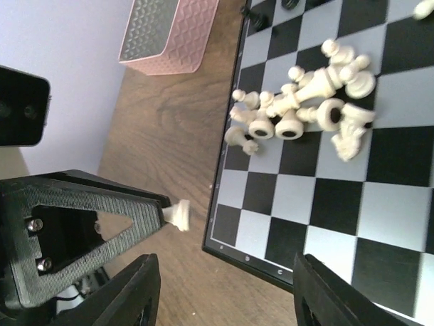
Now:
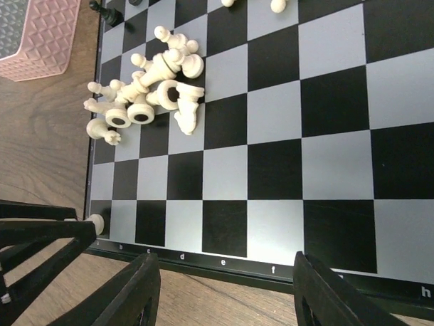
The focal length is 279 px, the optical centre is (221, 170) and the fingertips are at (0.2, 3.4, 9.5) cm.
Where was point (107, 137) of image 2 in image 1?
[246, 147]
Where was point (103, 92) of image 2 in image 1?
[245, 100]
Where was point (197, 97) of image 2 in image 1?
[365, 122]
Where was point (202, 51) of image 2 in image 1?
[374, 67]
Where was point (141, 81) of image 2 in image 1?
[296, 96]
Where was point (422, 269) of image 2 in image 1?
out of view
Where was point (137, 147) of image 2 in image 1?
[277, 161]
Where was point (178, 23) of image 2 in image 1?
[343, 32]
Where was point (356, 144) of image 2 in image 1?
out of view
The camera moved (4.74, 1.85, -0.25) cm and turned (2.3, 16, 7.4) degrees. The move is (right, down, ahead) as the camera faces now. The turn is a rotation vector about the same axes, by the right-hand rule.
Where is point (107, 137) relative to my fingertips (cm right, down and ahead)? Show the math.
In image 1: (246, 147)
Lens distortion: small
With the camera's turn undone = (246, 147) rotated by (-2.3, -16, -7.4) degrees = (165, 160)
Shift in x = 165 - 107 = 58 px
Pixels from centre = 165 - 221 = -56 px
Depth = (focal length * move right - pixels from centre * move ahead) / shift = (279 * 4.74 - (-56) * (-0.25)) / 58 = (1322.46 - 14) / 58 = 1308.46 / 58 = 22.6 cm
Right of the camera = (x - centre x) * depth / focal length = (107 - 221) * 22.6 / 279 = -9.2 cm
Down from the camera = (y - centre y) * depth / focal length = (137 - 170) * 22.6 / 279 = -2.7 cm
From the fingertips = (right, down, depth) - fingertips = (-9.2, -2.7, 22.6) - (0.2, 3.4, 9.5) = (-9.4, -6.1, 13.1) cm
Between the fingers? no
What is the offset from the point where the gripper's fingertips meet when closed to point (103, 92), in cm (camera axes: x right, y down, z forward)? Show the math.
In image 1: (245, 100)
Lens distortion: small
With the camera's turn undone = (245, 100) rotated by (-2.3, -16, -7.4) degrees = (158, 113)
Shift in x = 158 - 103 = 55 px
Pixels from centre = 158 - 221 = -63 px
Depth = (focal length * move right - pixels from centre * move ahead) / shift = (279 * 4.74 - (-63) * (-0.25)) / 55 = (1322.46 - 15.75) / 55 = 1306.71 / 55 = 23.8 cm
Right of the camera ≈ -10.2 cm
Down from the camera ≈ -6.8 cm
From the fingertips = (right, down, depth) - fingertips = (-10.2, -6.8, 23.8) - (0.2, 3.4, 9.5) = (-10.4, -10.2, 14.3) cm
Between the fingers? no
